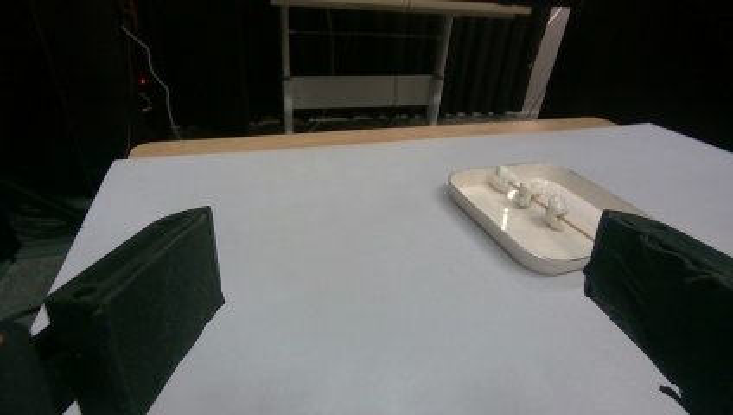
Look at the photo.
**Distance from camera: which is greater, the spot at pixel (334, 31) or the spot at pixel (578, 280)?**
The spot at pixel (334, 31)

**Looking at this photo, is the spot at pixel (452, 220) farther from the camera than the spot at pixel (370, 332)? (yes/no)**
Yes

**I'd like the distance from the camera to the spot at pixel (481, 277). I need it in cm.**
28 cm

**What's the depth of the spot at pixel (578, 139) in this frame? I need it in cm.**
55 cm

